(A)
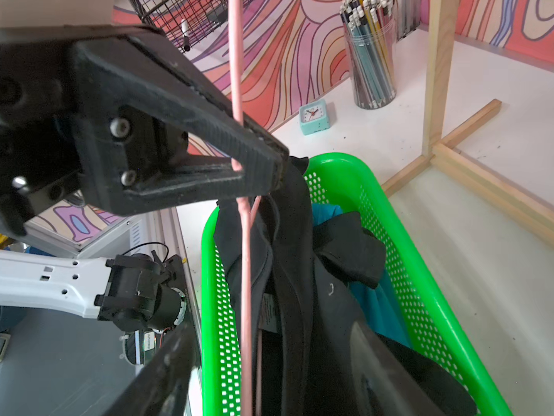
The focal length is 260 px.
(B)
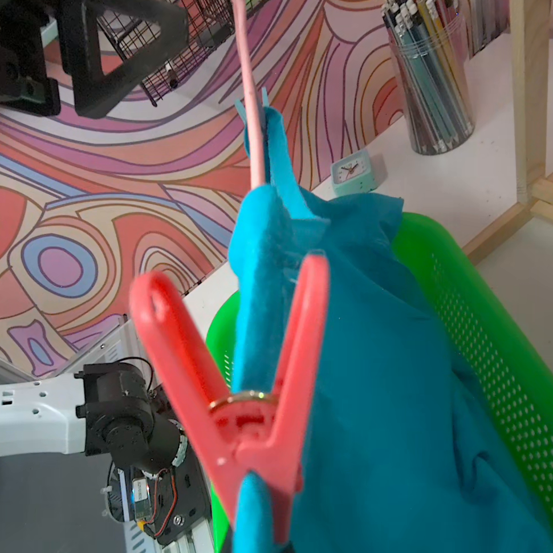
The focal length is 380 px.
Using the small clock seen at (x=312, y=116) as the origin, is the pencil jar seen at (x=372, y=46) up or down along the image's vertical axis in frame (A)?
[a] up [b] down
[a] up
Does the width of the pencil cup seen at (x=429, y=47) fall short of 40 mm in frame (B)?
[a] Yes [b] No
[b] No
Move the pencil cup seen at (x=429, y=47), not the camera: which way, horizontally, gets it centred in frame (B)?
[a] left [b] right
[a] left
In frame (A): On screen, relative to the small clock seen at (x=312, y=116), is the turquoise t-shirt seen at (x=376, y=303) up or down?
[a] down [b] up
[a] down
